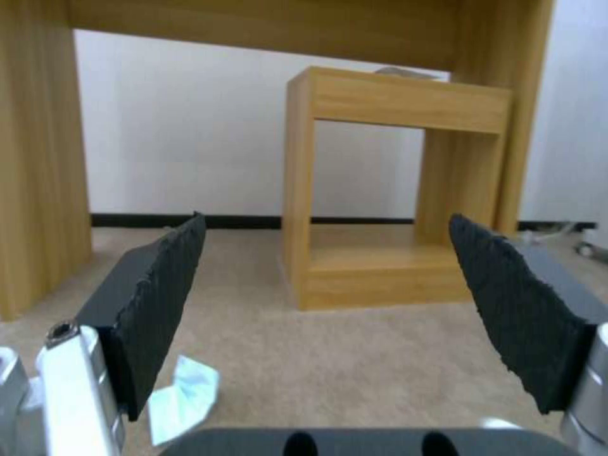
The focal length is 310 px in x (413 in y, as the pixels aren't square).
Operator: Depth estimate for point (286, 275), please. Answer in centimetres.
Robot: ~102.4 cm
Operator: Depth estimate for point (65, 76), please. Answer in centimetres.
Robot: ~93.3 cm
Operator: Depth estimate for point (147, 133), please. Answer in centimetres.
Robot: ~131.1 cm
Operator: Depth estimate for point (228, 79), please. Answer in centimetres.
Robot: ~133.8 cm
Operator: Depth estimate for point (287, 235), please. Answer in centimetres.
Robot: ~100.2 cm
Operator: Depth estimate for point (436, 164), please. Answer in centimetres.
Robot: ~114.3 cm
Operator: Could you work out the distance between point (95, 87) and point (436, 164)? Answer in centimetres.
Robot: ~136.3 cm
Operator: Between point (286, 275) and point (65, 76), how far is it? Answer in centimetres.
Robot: ~81.4 cm
